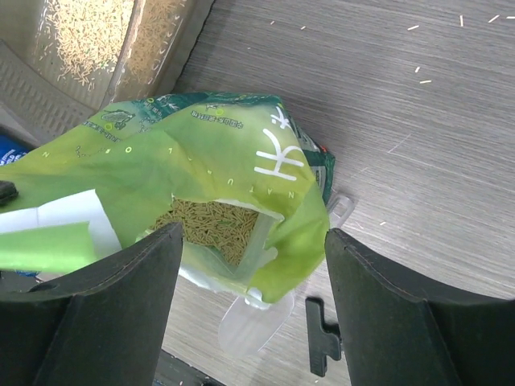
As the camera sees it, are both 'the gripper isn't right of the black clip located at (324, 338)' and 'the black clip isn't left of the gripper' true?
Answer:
Yes
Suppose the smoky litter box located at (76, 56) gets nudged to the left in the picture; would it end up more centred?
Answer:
No
